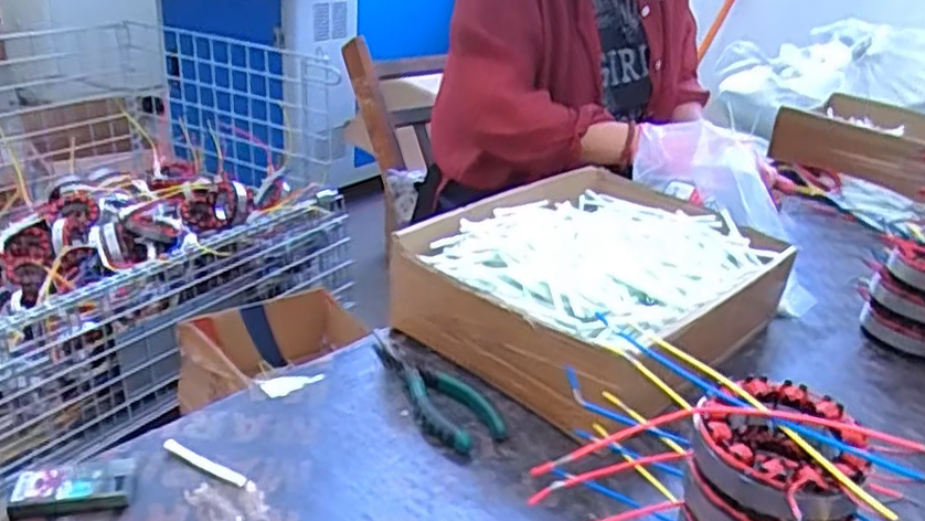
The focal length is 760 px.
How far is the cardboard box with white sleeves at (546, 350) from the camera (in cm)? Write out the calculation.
Edge pixels: (388, 264), (795, 264)
Actual size ≈ 37.1 cm
Size in pixels = 795 - 388 = 407 px
Distance from the camera = focal length * actual size / size in pixels = 760 * 37.1 / 407 = 69.3 cm
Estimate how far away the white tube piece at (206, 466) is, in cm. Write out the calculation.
Edge pixels: (163, 442), (246, 485)
Actual size ≈ 6.3 cm
Size in pixels = sqrt((246 - 163)^2 + (485 - 442)^2) = 93 px
Distance from the camera = focal length * actual size / size in pixels = 760 * 6.3 / 93 = 51.5 cm
